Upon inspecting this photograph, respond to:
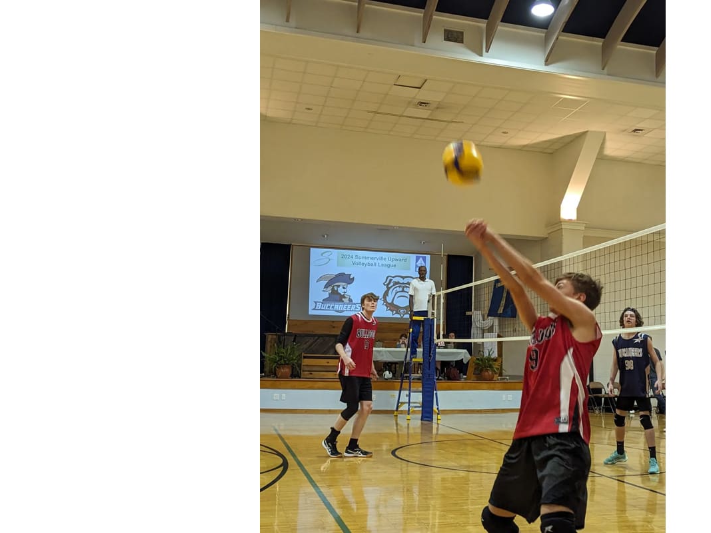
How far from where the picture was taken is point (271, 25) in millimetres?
9046

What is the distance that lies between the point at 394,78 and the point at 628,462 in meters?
7.06

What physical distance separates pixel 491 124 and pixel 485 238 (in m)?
11.5

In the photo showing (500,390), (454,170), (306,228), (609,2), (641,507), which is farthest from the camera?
(306,228)

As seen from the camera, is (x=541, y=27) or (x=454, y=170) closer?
(x=454, y=170)

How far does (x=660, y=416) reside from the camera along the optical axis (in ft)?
40.9

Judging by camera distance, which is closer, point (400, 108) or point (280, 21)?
point (280, 21)

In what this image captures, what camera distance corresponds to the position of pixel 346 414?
6552 millimetres

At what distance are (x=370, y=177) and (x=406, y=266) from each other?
303 centimetres

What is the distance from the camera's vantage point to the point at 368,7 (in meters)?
9.30

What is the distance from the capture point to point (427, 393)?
410 inches

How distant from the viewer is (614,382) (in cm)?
669

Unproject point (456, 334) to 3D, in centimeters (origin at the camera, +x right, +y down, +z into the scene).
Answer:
(222, 151, 1657)

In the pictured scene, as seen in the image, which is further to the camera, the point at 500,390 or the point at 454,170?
the point at 500,390

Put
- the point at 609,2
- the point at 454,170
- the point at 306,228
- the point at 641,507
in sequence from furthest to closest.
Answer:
the point at 306,228 > the point at 609,2 > the point at 641,507 > the point at 454,170

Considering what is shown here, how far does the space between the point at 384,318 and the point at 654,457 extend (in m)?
10.8

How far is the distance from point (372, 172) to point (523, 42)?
17.1 feet

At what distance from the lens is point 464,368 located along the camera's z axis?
1447 centimetres

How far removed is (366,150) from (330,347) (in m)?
3.76

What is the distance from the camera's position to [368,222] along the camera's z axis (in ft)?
46.8

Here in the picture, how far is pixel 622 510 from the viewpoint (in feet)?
14.1

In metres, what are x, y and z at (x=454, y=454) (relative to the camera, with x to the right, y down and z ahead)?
(0.89, 1.71, 6.81)

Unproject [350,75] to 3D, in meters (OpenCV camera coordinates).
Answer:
(-0.07, -2.86, 11.46)
